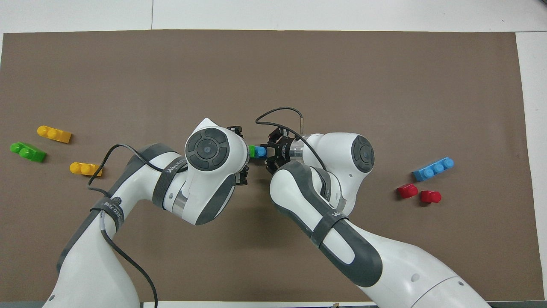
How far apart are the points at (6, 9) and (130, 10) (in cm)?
39.4
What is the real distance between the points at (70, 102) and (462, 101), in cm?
117.6
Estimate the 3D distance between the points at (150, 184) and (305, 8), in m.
0.726
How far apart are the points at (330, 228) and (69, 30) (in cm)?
99.7
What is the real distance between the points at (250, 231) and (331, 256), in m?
0.439
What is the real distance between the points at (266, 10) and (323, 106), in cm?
35.0
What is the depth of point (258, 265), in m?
0.821
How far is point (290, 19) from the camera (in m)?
0.911
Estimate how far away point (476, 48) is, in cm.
88.9
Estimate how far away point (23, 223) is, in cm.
84.1
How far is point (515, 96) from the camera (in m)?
0.878
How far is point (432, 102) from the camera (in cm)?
87.7
